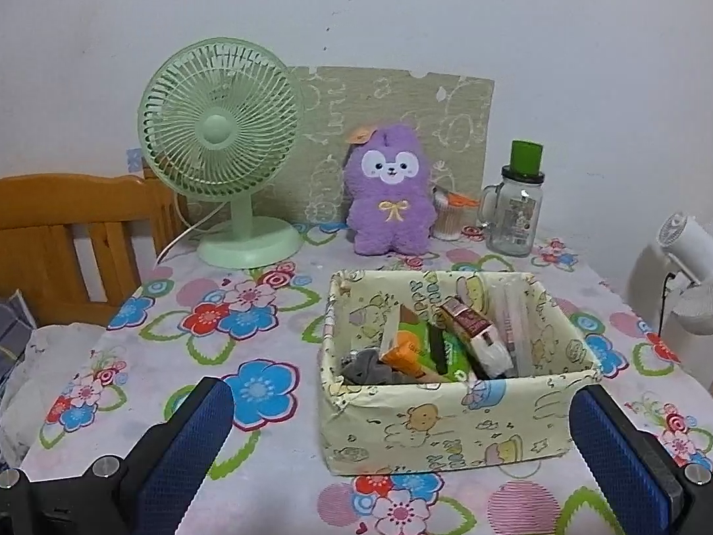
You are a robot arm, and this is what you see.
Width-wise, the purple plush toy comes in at 12.5 centimeters.
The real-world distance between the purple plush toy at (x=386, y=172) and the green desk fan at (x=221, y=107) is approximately 27.8 centimeters.
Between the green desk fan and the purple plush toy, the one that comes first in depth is the green desk fan.
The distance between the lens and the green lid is 59.8 centimeters.
